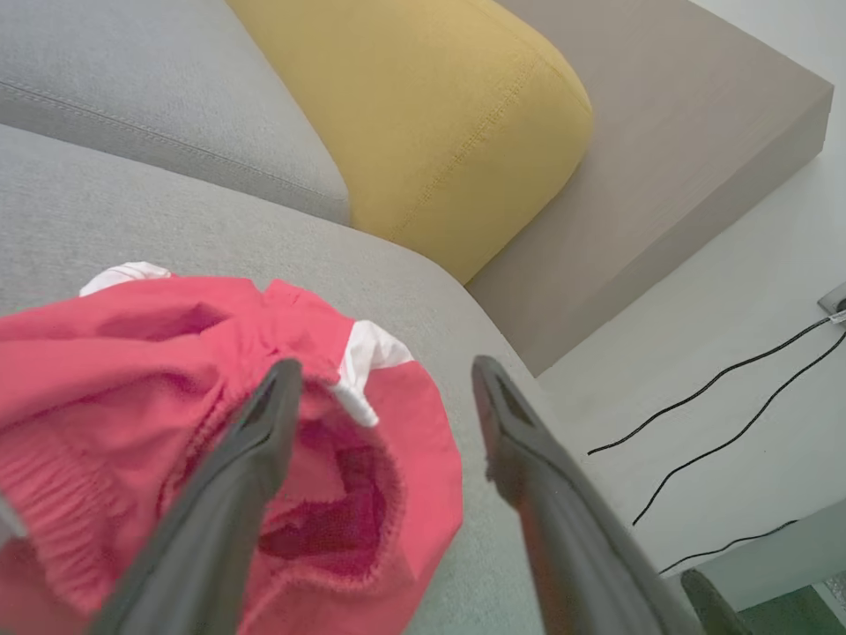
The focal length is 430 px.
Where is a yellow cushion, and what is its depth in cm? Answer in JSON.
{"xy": [440, 93], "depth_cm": 61.1}
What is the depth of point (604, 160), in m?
0.739
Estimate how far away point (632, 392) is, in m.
0.925
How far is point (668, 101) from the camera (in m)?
0.683
